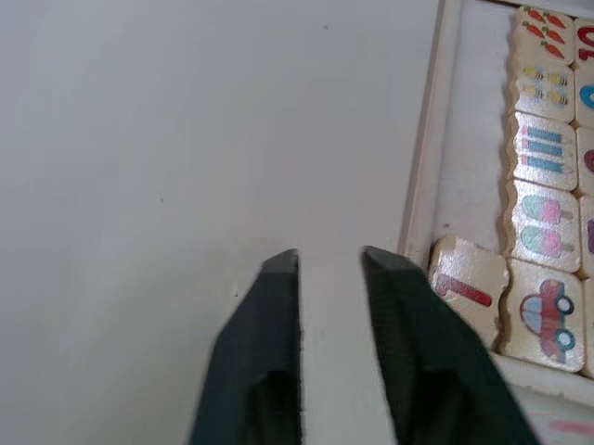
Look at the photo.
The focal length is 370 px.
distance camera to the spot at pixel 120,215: 14 cm
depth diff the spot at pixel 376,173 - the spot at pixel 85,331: 3 cm
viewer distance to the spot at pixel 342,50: 18 cm
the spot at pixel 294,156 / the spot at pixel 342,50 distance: 7 cm
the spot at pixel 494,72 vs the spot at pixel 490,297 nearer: The spot at pixel 490,297
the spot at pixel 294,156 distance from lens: 16 cm
